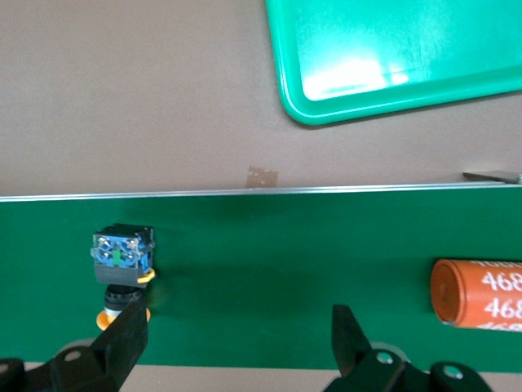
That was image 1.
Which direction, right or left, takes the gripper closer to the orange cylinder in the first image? Right.
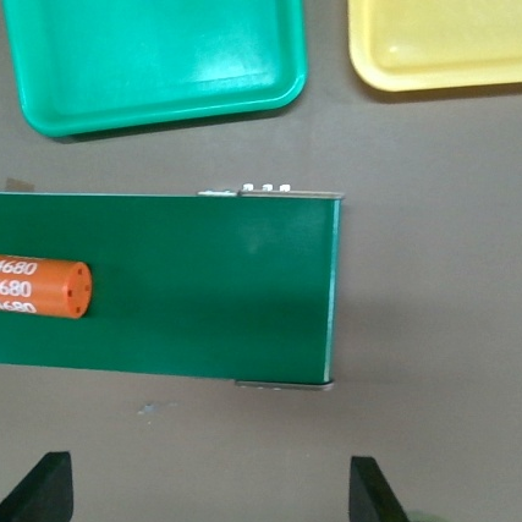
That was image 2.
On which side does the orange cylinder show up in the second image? Left.
